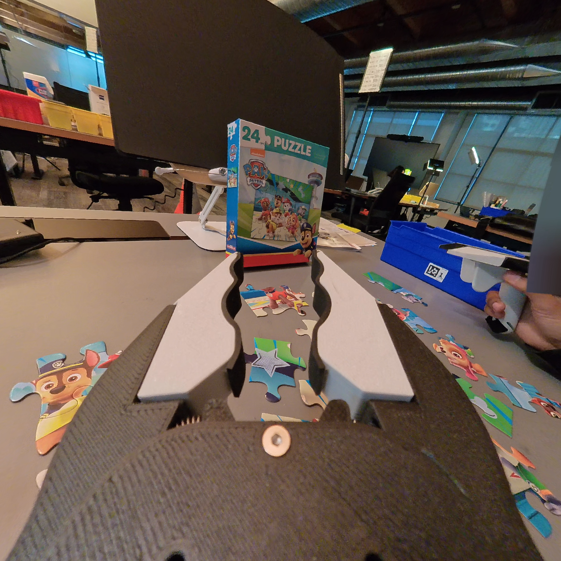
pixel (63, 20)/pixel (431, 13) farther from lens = pixel (63, 20)
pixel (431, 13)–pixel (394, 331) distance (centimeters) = 561.4
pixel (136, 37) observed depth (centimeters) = 29.7
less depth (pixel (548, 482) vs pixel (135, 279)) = pixel (548, 482)
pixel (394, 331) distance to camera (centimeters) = 8.3
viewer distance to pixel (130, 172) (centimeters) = 194.8
